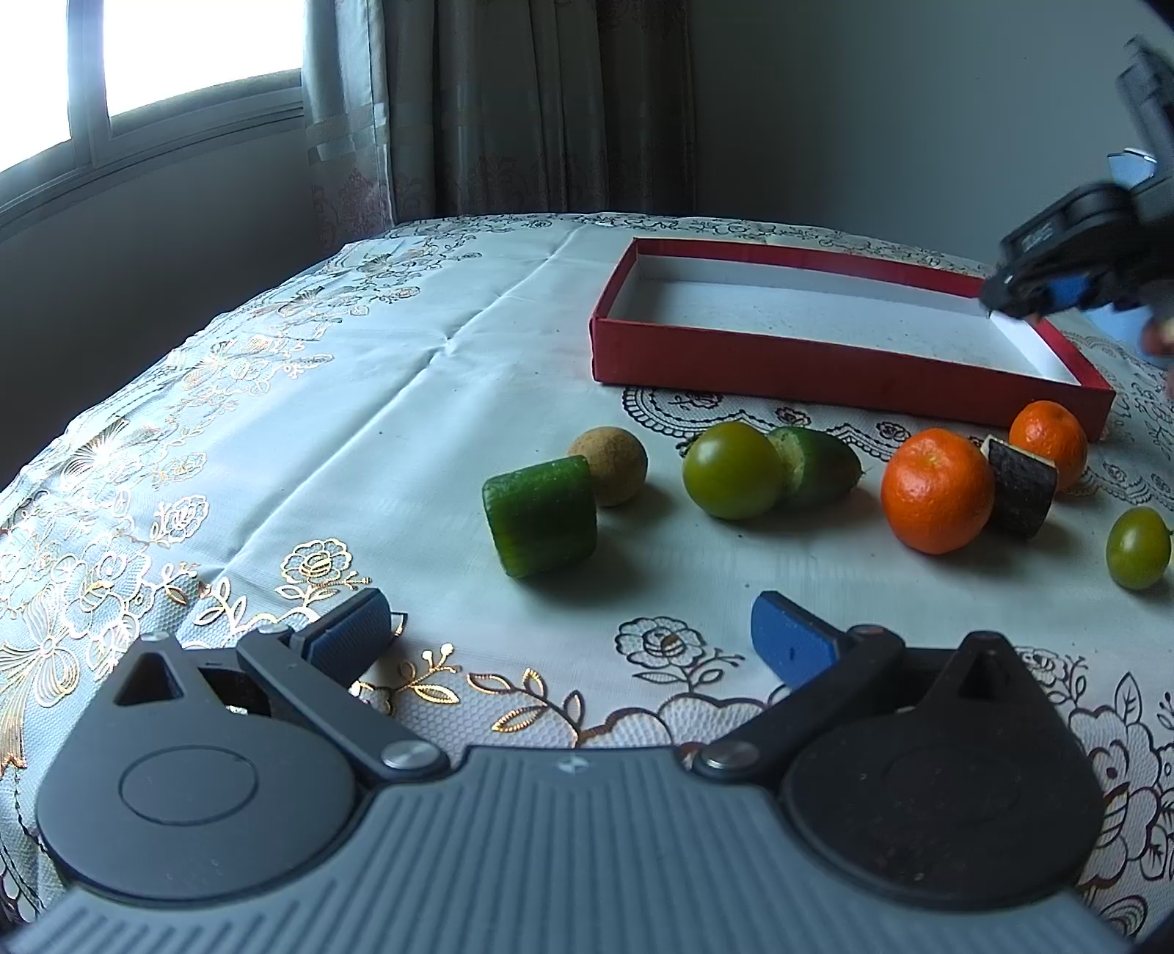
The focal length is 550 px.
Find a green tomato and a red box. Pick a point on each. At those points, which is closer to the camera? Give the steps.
Green tomato: pixel (731, 472), depth ≈ 17.7 cm
Red box: pixel (666, 289), depth ≈ 38.7 cm
Depths: 17.7 < 38.7
Closer to the camera: green tomato
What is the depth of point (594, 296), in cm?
37.7
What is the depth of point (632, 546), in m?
0.181
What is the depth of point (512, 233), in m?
0.555
